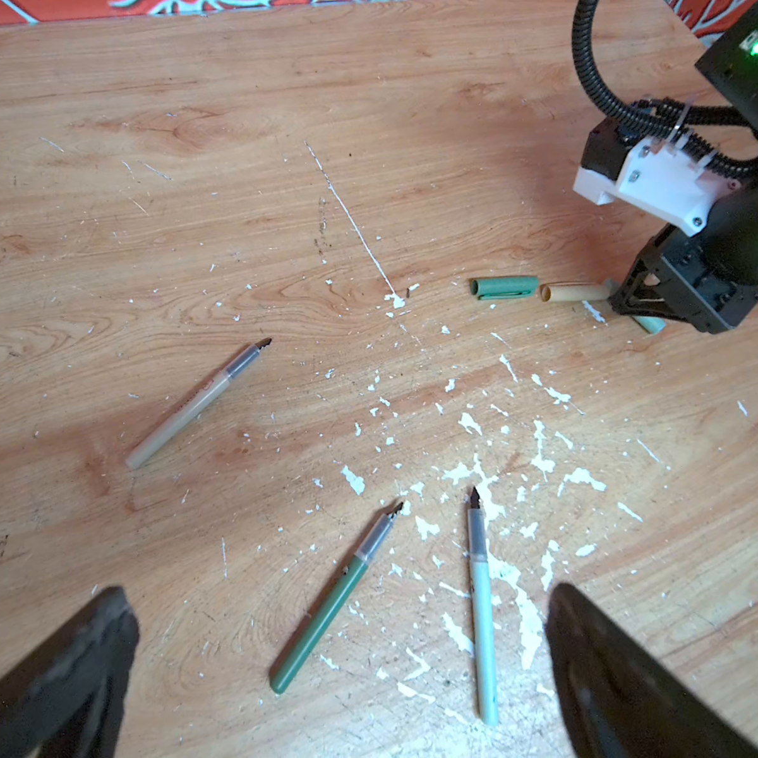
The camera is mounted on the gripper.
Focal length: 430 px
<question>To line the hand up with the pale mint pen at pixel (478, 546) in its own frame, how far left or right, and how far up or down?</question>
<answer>Right: 9.4 cm / down: 13.2 cm</answer>
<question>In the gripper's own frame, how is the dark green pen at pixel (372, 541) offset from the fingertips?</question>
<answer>Right: 2.6 cm / down: 12.4 cm / forward: 13.0 cm</answer>
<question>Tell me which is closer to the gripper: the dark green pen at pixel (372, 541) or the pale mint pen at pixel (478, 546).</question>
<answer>The dark green pen</answer>
